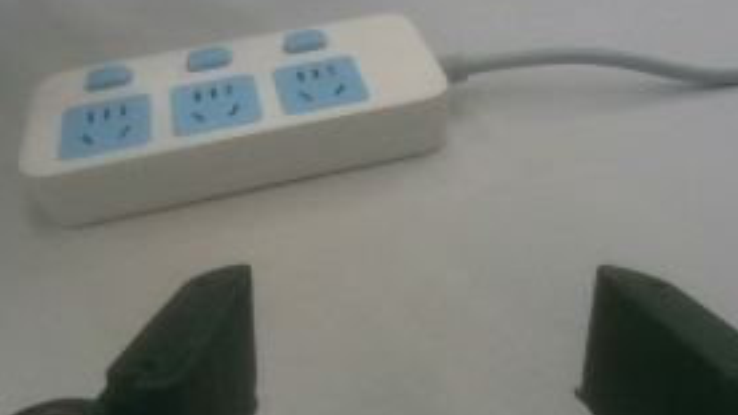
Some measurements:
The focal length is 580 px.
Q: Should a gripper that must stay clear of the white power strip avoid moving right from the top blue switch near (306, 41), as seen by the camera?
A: no
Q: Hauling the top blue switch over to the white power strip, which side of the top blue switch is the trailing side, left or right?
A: right
